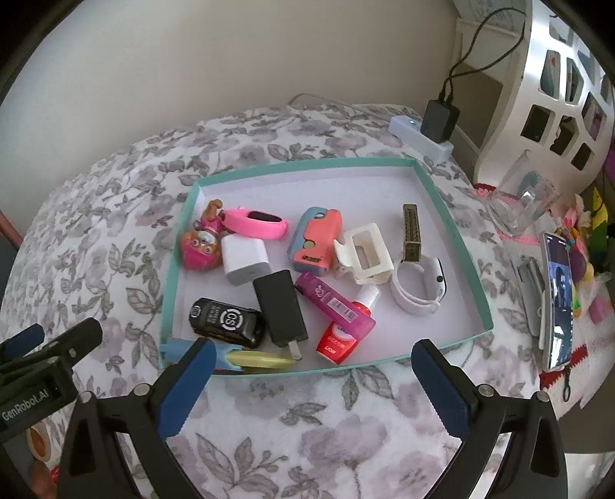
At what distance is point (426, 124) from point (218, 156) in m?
0.35

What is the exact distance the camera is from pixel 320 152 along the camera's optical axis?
1.090 ft

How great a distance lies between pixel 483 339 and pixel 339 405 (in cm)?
16.1

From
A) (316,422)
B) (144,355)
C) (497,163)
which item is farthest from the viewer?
(497,163)

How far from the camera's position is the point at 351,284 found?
22.0 cm

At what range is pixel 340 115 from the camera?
40.1 centimetres

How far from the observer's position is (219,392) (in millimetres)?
178

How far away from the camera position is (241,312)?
18.4 centimetres

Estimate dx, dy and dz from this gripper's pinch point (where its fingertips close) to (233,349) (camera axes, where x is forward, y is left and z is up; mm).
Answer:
(33, 59, -22)

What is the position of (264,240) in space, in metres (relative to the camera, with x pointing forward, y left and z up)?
(0.248, 0.050, 0.032)

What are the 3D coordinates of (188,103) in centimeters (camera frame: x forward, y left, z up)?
(51.3, 37.3, 51.0)

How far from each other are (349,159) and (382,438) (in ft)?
1.01

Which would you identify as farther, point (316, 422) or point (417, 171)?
point (417, 171)

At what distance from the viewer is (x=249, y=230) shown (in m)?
0.22

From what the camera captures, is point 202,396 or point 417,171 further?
point 417,171

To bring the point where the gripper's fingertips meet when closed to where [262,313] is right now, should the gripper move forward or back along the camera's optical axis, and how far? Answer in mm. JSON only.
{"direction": "forward", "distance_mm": 51}

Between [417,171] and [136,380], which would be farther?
[417,171]

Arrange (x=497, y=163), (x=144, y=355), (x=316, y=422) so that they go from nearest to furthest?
(x=316, y=422)
(x=144, y=355)
(x=497, y=163)

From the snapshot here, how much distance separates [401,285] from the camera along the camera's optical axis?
21.9 centimetres

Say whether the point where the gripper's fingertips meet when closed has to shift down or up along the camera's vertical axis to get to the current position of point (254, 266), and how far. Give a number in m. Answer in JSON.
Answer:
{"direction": "up", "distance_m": 0.040}

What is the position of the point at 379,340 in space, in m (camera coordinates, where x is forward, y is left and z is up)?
(0.196, -0.059, -0.061)

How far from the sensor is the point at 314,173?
0.948 feet

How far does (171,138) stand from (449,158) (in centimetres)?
57.2

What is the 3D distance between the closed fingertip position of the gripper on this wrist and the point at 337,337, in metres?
0.05

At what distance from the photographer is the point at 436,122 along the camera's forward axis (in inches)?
11.03

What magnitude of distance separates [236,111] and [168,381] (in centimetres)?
74.7

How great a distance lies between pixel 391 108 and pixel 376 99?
0.652 feet
